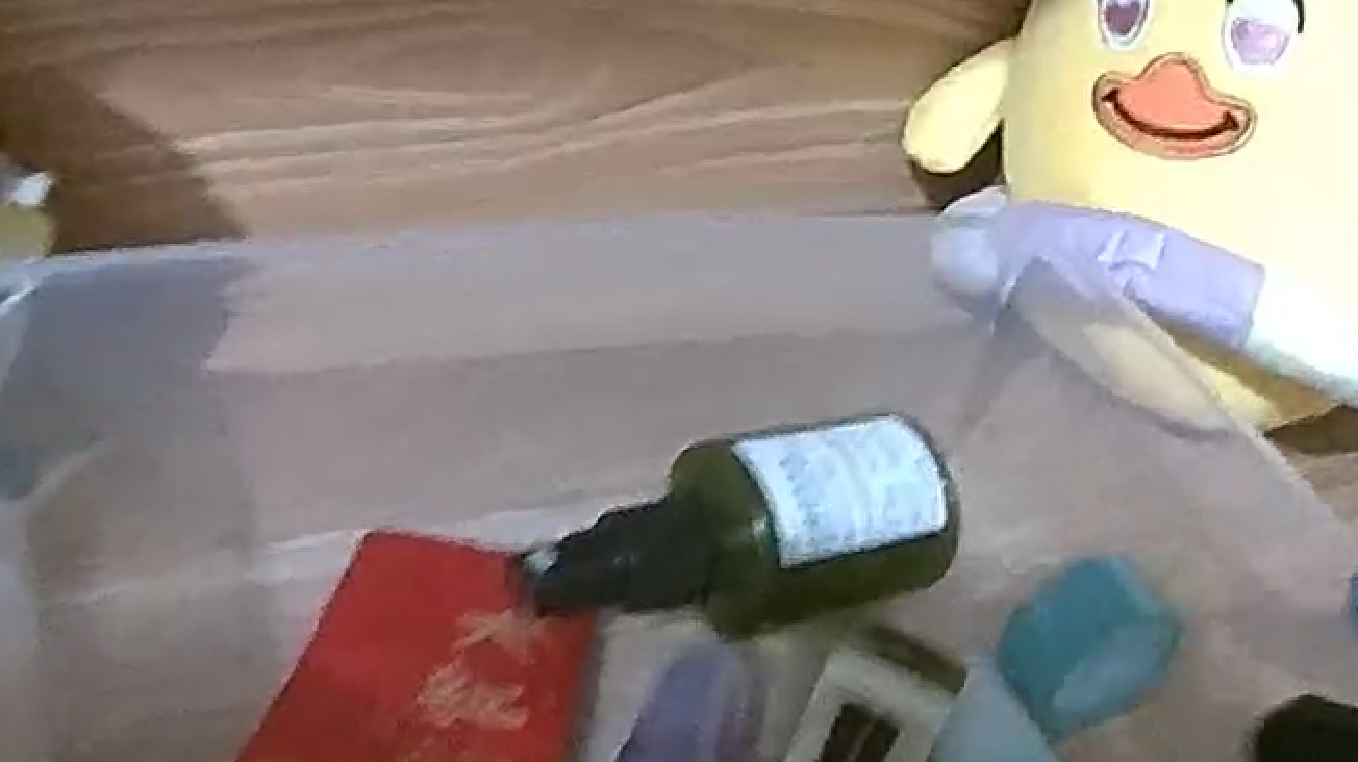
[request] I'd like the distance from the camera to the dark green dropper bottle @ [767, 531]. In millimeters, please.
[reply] 246 mm
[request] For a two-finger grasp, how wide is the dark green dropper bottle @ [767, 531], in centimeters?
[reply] 3.8 cm
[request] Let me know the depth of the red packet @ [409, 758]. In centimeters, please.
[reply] 22.4 cm
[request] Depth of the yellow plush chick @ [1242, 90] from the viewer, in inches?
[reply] 11.3 in
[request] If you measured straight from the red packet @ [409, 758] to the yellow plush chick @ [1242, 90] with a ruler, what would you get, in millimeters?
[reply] 268 mm
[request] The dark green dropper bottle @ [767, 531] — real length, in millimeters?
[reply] 93 mm
